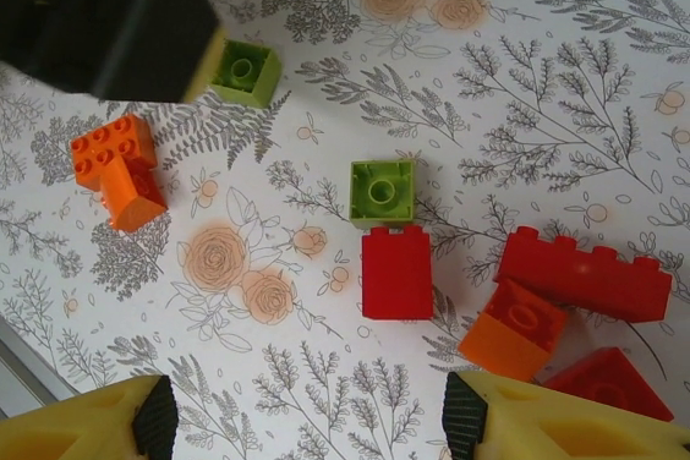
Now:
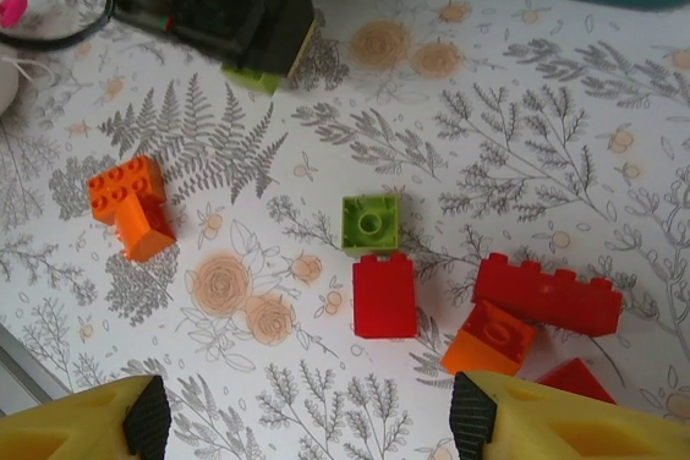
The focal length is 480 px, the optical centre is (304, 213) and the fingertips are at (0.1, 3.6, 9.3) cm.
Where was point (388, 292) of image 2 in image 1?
[401, 269]
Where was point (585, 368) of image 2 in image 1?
[624, 358]
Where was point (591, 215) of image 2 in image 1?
[633, 186]
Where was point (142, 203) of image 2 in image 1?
[129, 167]
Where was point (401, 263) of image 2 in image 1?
[416, 237]
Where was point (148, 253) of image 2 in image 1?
[137, 223]
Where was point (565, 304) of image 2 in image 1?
[603, 285]
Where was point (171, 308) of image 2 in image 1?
[162, 282]
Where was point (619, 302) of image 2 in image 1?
[669, 285]
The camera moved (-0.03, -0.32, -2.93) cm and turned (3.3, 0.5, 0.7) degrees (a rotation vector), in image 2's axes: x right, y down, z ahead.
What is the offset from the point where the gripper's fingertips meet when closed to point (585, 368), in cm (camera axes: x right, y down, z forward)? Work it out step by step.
In image 1: (624, 358)
Lens distortion: small
Corrected for the turn = (624, 358) rotated by (-3.3, -0.5, -0.7) degrees = (626, 384)
Shift in x = 626 − 585 = 41 px
Pixels from centre = 626 − 304 = 322 px
Depth = (focal length × move right − pixels from centre × move ahead) ÷ shift = (480 × (-0.03) − 322 × (-2.93)) ÷ 41 = (-14.4 − (-943.46)) ÷ 41 = 929.06 ÷ 41 = 22.7 cm
Right of the camera ≈ 13.5 cm
Down from the camera ≈ 7.4 cm
Offset = (right, down, depth) − fingertips = (13.5, 7.4, 22.7) − (0.1, 3.6, 9.3) = (13.4, 3.8, 13.4) cm
Between the fingers? no
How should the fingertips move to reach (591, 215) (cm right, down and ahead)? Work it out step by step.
In image 1: (633, 186)
Lens distortion: small
Corrected for the turn = (633, 186) rotated by (-3.3, -0.5, -0.7) degrees = (626, 210)
Shift in x = 626 − 591 = 35 px
Pixels from centre = 626 − 304 = 322 px
Depth = (focal length × move right − pixels from centre × move ahead) ÷ shift = (480 × (-0.03) − 322 × (-2.93)) ÷ 35 = (-14.4 − (-943.46)) ÷ 35 = 929.06 ÷ 35 = 26.5 cm
Right of the camera ≈ 16.1 cm
Down from the camera ≈ 0.1 cm
Offset = (right, down, depth) − fingertips = (16.1, 0.1, 26.5) − (0.1, 3.6, 9.3) = (16.0, -3.5, 17.2) cm
Between the fingers? no
